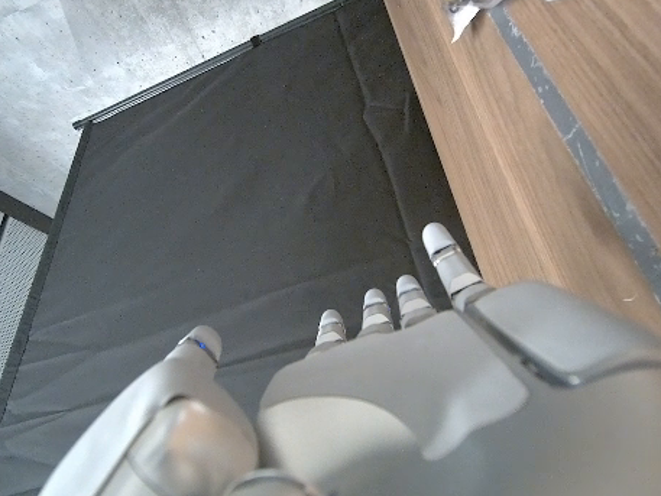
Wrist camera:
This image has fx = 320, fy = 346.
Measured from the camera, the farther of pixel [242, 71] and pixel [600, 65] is pixel [242, 71].
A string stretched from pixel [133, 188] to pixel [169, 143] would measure 13 cm.
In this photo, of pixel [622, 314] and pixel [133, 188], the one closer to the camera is pixel [622, 314].
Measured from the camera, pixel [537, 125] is 25 cm away.
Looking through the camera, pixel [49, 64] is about 91 cm away.
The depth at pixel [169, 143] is 78 cm.
